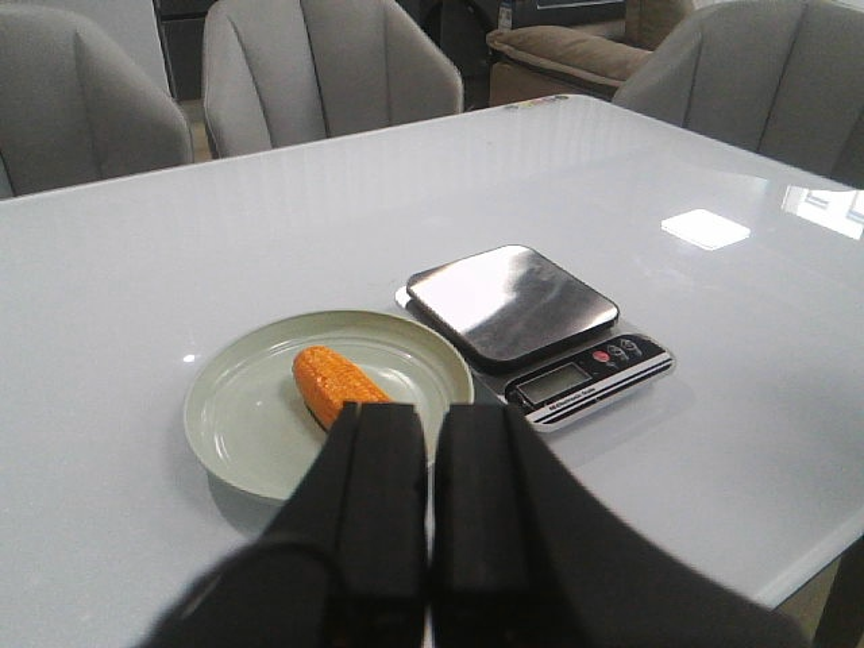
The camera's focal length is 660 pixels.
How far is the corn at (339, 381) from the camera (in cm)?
43.3
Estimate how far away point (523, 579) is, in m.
0.075
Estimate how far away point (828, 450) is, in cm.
45.8
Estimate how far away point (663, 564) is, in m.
0.069
